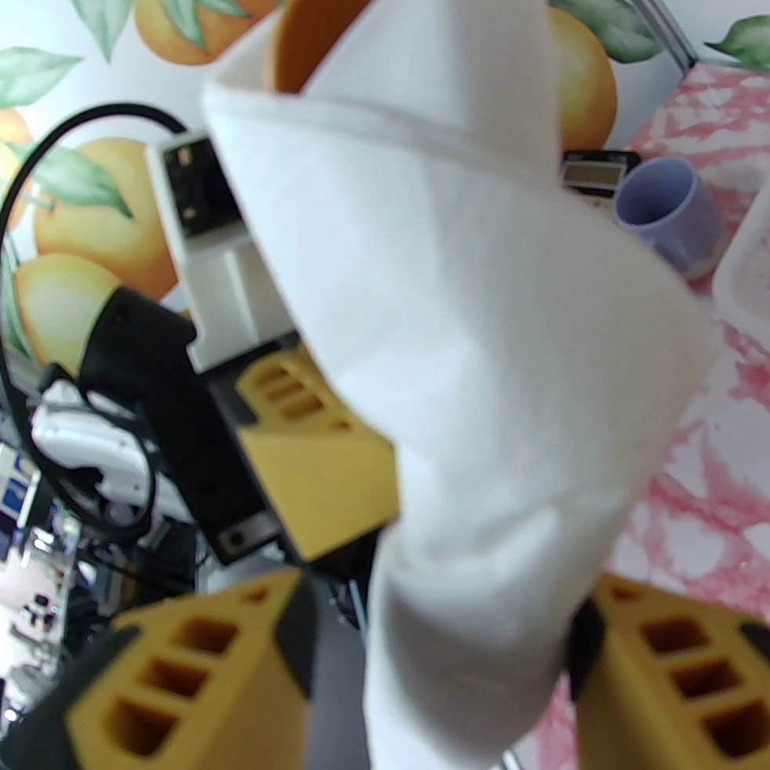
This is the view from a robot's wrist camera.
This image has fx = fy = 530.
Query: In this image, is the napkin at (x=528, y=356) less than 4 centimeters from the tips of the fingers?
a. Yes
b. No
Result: b.
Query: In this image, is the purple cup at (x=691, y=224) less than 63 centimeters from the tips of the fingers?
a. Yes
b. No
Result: a.
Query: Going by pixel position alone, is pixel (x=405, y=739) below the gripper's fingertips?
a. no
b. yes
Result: b.
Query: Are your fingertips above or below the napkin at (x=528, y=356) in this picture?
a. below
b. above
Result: a.
